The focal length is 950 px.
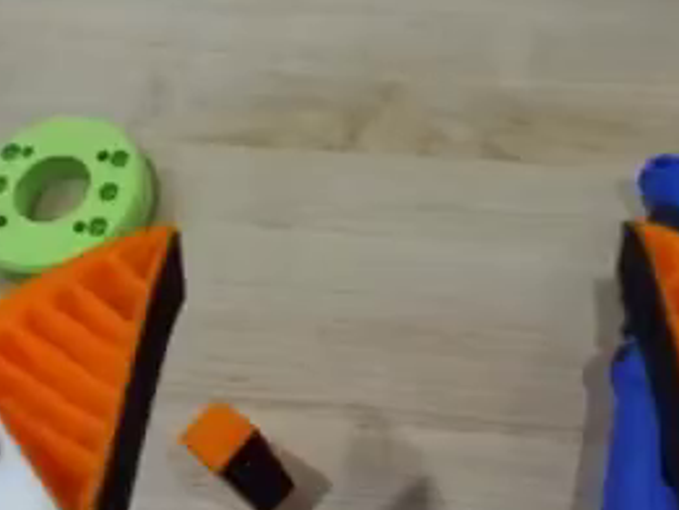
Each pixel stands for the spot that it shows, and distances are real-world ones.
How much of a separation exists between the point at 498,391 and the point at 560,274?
0.209 ft

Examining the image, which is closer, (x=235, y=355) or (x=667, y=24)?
(x=235, y=355)

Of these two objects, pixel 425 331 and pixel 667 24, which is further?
pixel 667 24

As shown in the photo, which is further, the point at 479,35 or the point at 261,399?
the point at 479,35

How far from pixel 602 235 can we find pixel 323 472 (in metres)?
0.167

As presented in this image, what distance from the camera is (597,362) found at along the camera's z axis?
0.415 metres

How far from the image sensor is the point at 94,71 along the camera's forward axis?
52.7cm

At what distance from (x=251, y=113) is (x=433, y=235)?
0.122 m

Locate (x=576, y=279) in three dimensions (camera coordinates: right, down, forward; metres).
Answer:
(0.109, 0.011, 0.433)

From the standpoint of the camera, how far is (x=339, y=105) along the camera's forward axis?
49.5 centimetres

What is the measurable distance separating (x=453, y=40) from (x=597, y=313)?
17.3cm

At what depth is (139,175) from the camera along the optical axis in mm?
467

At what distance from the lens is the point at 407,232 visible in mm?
456

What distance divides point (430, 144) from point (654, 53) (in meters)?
0.129

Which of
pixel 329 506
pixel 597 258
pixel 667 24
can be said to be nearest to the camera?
pixel 329 506

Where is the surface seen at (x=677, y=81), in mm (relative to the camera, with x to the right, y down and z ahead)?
(173, -89, 475)

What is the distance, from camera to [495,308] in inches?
17.02

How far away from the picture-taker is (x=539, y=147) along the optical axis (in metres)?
0.469

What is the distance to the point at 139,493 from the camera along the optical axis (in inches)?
16.37

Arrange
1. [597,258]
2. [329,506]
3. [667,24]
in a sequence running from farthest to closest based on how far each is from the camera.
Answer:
[667,24] > [597,258] > [329,506]

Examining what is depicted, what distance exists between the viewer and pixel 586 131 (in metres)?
0.469

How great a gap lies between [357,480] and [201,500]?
6.6 centimetres

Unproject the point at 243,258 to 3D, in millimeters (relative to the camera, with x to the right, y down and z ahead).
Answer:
(-46, 1, 461)
